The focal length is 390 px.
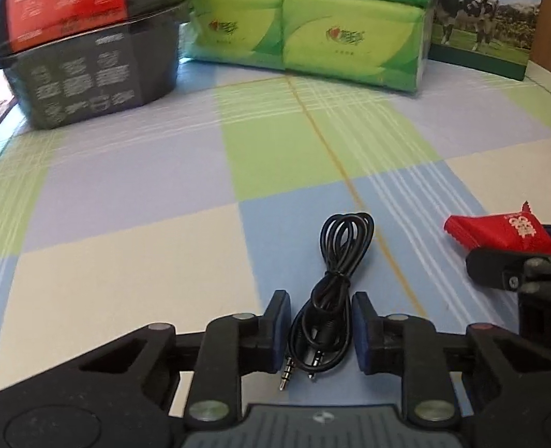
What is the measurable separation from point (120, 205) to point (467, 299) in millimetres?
206

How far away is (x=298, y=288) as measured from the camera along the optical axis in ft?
0.592

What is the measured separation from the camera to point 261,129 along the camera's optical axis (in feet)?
0.938

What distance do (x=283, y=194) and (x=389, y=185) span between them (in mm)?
67

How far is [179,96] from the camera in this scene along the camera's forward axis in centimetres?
33.9

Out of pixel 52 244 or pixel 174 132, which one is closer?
pixel 52 244

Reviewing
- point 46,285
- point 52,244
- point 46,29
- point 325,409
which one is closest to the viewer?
point 325,409

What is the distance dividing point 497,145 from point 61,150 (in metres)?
0.355

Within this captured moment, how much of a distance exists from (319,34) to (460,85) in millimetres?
154

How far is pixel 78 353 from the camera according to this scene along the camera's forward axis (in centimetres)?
15.7

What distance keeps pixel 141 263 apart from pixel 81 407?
0.142 m

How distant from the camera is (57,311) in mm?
173

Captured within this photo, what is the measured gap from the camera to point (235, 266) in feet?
0.630

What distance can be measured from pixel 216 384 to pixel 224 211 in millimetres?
156

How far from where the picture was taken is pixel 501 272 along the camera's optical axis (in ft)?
0.487

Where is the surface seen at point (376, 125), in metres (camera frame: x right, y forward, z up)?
(0.077, 0.286, 0.077)

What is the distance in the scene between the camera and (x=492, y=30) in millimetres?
335

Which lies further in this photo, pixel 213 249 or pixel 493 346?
pixel 213 249

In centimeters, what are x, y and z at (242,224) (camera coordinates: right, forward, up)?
(-1.8, 21.4, 0.0)

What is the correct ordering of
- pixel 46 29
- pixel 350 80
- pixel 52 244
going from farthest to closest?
1. pixel 350 80
2. pixel 46 29
3. pixel 52 244

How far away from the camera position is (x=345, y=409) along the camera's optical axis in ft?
0.202

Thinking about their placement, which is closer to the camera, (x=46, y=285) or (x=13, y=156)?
(x=46, y=285)

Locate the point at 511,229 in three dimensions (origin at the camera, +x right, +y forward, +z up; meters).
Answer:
(0.113, 0.161, -0.004)
